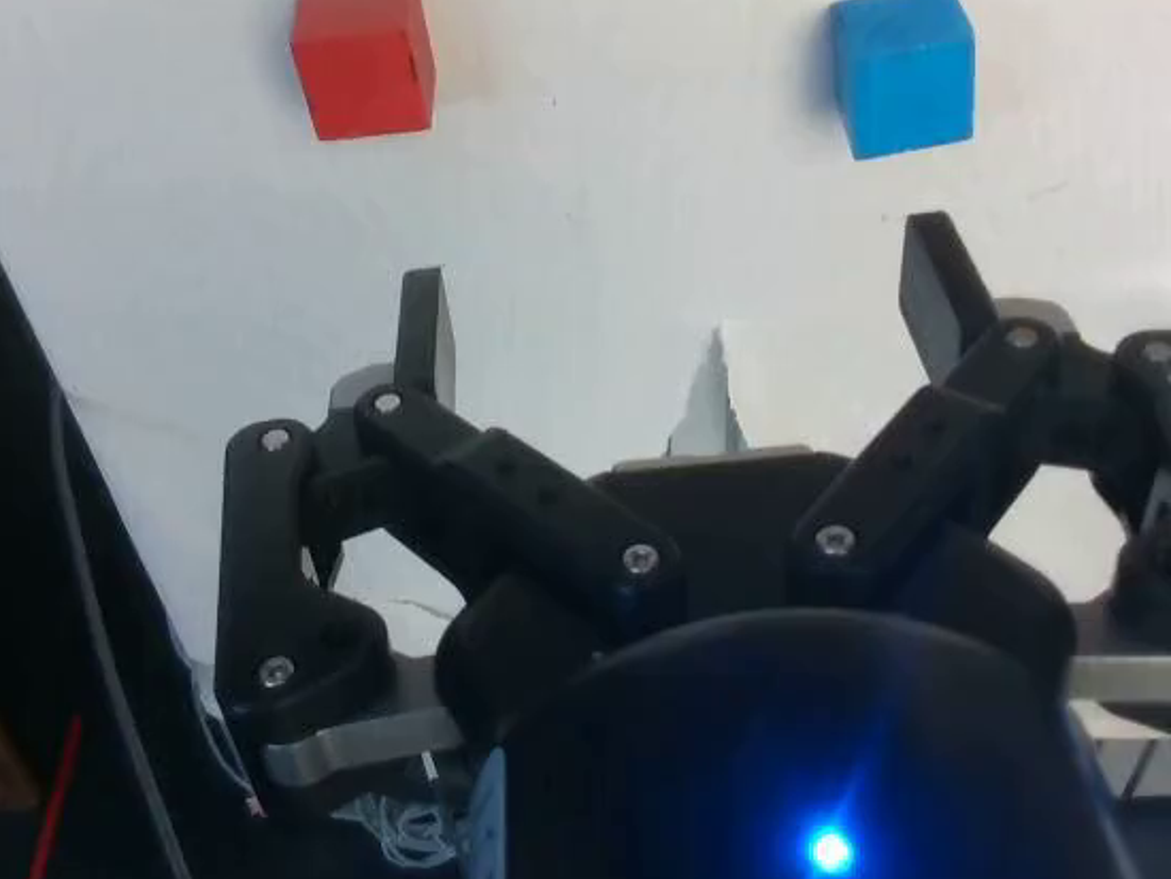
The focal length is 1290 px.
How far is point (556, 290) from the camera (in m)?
0.680
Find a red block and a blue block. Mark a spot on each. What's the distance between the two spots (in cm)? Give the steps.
Red block: pixel (365, 52), depth: about 53.0 cm
Blue block: pixel (905, 69), depth: about 52.7 cm
Difference across the image: about 21.9 cm
Depth difference = 53.0 - 52.7 = 0.3 cm
Total distance = sqrt(difference across the image^2 + depth difference^2) = sqrt(21.9^2 + 0.3^2) = 21.9 cm
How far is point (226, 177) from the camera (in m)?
0.636
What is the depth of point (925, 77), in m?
0.530
